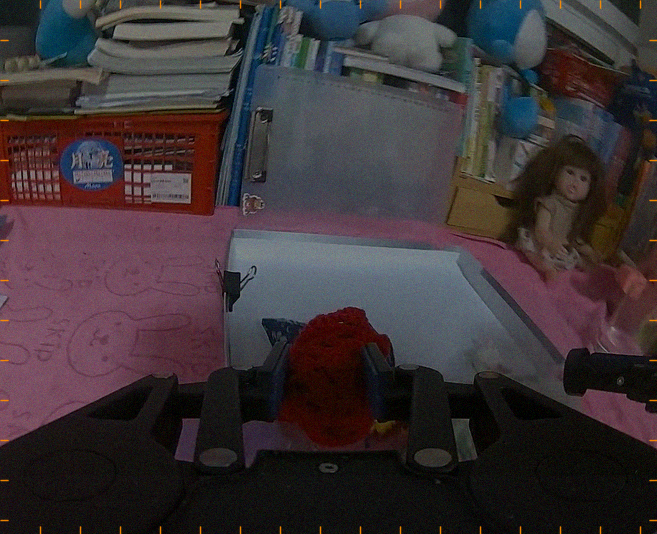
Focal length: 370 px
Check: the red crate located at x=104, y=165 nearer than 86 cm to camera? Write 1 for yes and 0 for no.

1

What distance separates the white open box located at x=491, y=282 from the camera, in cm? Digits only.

41.0

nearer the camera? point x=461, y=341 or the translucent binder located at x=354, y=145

point x=461, y=341

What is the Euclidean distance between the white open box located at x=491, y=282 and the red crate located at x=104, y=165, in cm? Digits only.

53.7

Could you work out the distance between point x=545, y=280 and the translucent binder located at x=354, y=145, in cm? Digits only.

36.8

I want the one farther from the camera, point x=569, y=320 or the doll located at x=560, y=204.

doll located at x=560, y=204

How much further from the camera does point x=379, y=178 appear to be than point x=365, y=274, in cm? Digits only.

11.8

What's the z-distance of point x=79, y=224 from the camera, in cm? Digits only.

40.3

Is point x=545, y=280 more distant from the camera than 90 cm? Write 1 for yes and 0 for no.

0

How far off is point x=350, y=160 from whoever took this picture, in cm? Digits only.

51.2

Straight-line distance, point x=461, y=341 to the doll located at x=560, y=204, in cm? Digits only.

37.6

